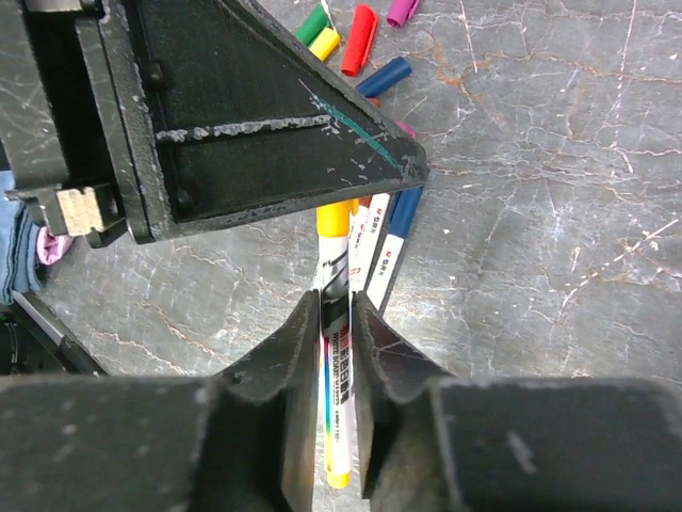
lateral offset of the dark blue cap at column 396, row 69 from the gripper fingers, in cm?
3.5 cm right.
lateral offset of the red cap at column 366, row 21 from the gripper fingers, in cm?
1.8 cm right.
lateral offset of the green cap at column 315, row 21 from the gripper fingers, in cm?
1.3 cm left.
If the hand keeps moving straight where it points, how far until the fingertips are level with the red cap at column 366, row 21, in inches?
Approx. 7.5 in.
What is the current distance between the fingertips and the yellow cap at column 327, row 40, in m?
That's about 0.190 m.
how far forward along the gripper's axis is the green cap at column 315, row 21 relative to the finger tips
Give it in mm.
That'd be 204 mm.
